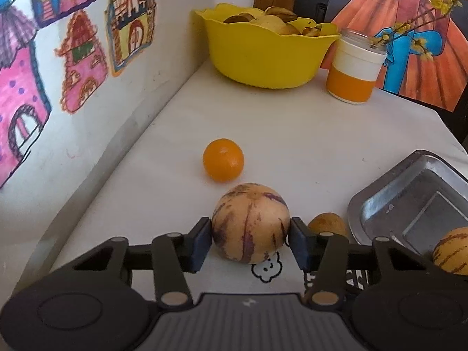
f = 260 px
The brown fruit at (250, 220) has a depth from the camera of 13.4 centimetres.
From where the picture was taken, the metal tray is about 22.3 centimetres away.
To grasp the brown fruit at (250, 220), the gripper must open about 4.3 centimetres.
